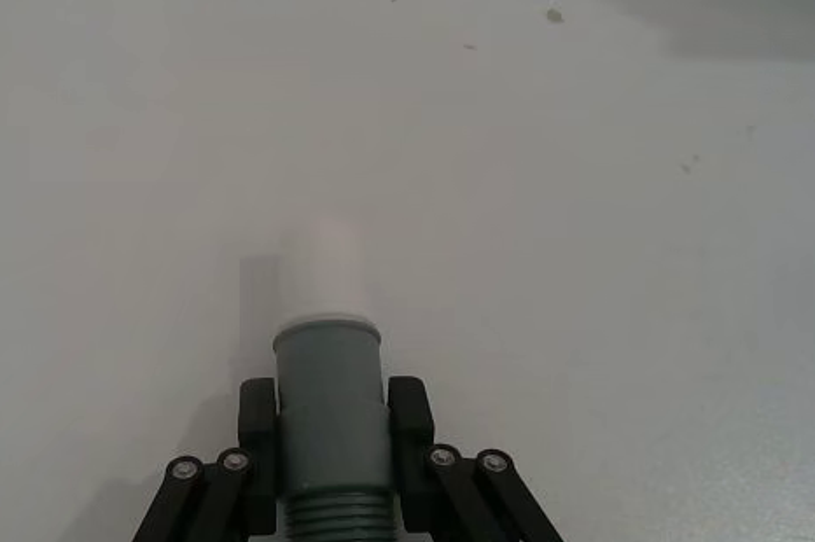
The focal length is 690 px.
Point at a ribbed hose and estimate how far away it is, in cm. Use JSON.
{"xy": [350, 518], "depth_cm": 14.4}
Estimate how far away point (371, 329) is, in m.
0.166
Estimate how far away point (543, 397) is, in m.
0.178
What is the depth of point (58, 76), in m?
0.243
